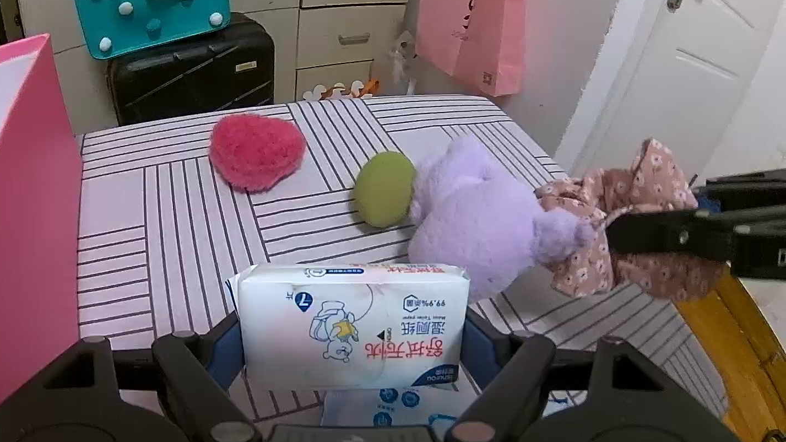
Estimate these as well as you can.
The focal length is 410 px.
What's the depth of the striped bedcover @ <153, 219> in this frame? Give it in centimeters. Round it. Around 24 cm
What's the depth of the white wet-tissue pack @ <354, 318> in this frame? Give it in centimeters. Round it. Around 13 cm
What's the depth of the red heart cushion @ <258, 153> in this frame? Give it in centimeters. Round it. Around 26 cm
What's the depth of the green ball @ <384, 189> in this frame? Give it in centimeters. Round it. Around 25 cm
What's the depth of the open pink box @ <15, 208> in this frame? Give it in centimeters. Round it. Around 13 cm
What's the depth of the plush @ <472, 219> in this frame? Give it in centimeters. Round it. Around 18 cm
